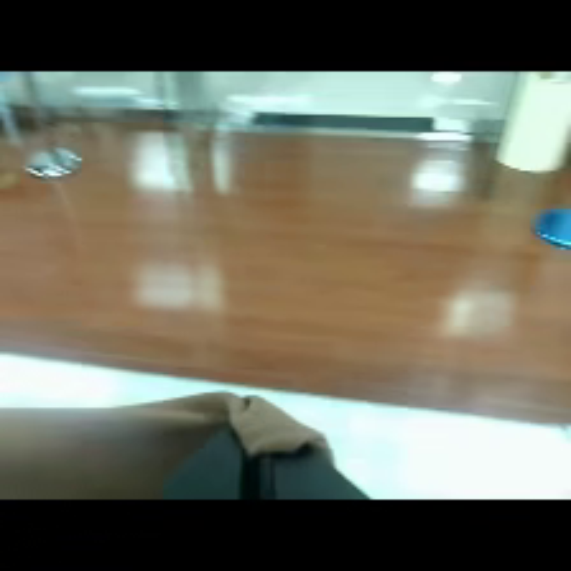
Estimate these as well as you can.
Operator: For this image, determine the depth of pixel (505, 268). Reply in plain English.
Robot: The range from the camera to pixel (505, 268) is 40 in.
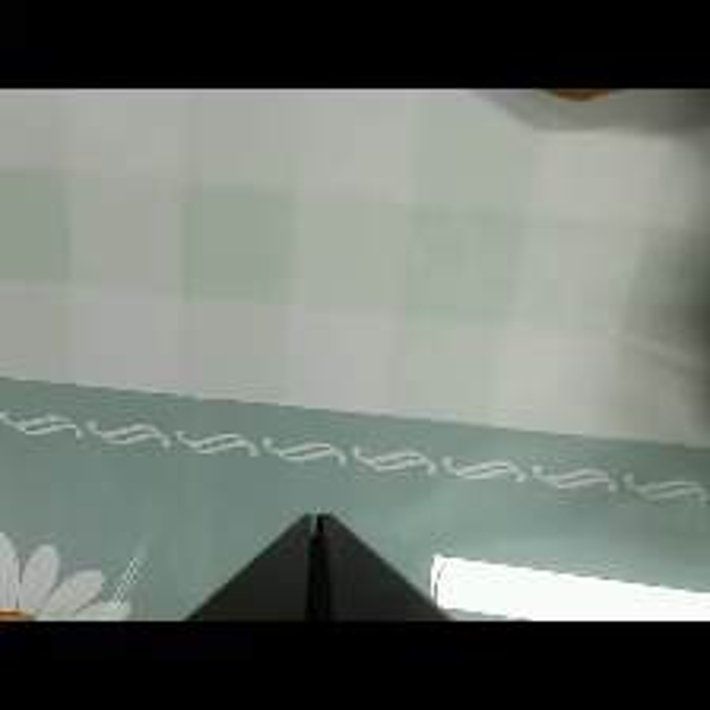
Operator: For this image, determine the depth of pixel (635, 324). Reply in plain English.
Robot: The range from the camera to pixel (635, 324) is 11 in.
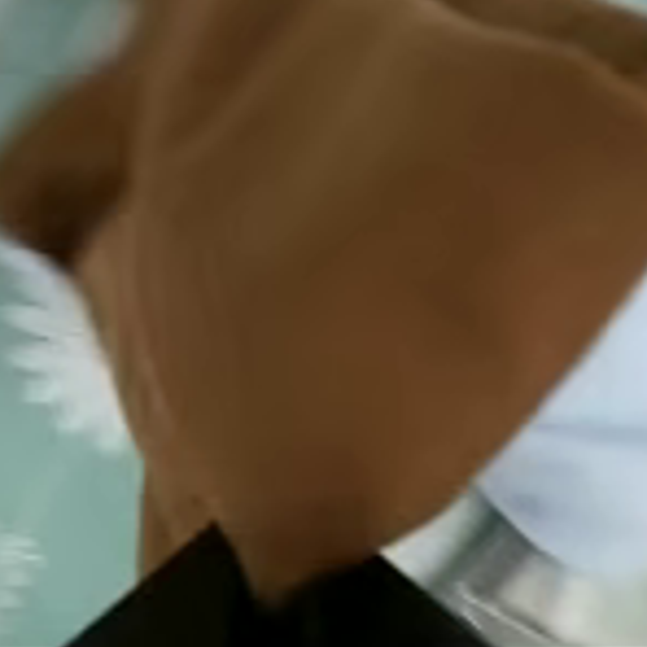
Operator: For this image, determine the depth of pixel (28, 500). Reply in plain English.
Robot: The range from the camera to pixel (28, 500) is 18 in.
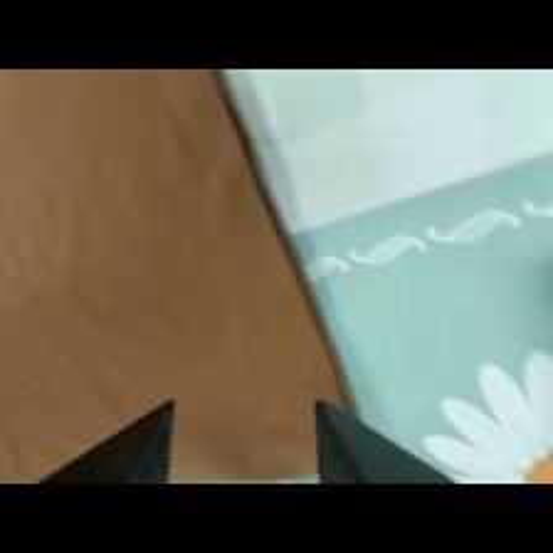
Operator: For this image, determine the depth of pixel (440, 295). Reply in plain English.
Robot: The range from the camera to pixel (440, 295) is 9 in.
